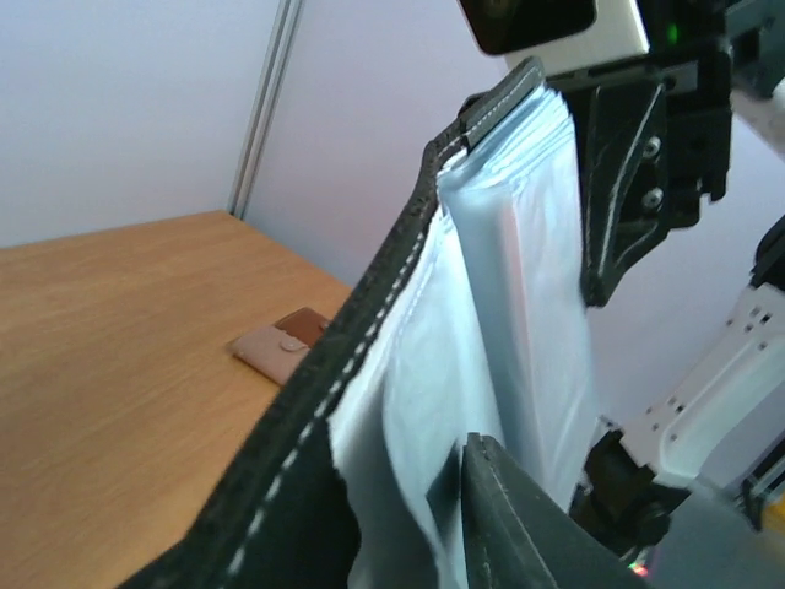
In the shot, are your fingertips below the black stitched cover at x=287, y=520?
no
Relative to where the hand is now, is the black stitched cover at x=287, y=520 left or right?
left
